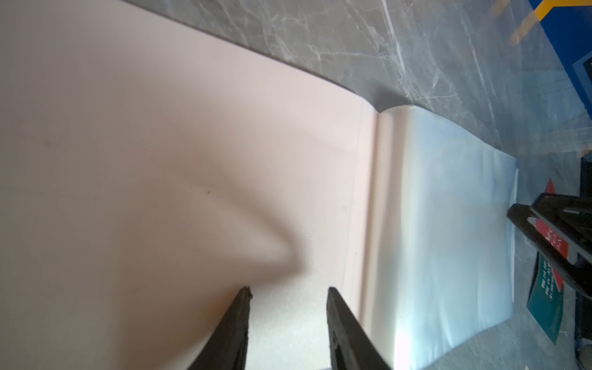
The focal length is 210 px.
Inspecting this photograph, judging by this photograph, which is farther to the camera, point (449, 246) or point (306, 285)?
point (449, 246)

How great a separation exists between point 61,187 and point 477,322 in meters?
0.295

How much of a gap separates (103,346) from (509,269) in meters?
0.354

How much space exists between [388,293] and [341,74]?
0.128m

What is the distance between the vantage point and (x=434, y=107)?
17.1 cm

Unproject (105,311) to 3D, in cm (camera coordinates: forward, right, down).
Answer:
(7.4, -6.6, 4.3)

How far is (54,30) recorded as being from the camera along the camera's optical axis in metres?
0.068

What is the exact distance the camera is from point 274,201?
0.104 m

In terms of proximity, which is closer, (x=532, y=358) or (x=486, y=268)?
(x=486, y=268)

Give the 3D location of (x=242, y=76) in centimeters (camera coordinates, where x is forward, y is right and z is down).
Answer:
(9.7, -2.2, -4.6)

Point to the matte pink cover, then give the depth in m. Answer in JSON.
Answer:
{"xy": [160, 144], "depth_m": 0.082}

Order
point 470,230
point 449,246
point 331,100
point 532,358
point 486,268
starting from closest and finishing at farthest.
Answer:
point 331,100 < point 449,246 < point 470,230 < point 486,268 < point 532,358

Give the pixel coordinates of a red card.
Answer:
[551,238]

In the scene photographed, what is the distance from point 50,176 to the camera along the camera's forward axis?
0.222ft

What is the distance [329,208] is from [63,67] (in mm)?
122

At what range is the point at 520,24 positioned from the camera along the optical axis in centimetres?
26.3

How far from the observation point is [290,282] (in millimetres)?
108

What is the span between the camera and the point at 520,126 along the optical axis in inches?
10.17

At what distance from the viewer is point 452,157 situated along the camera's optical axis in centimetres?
15.9
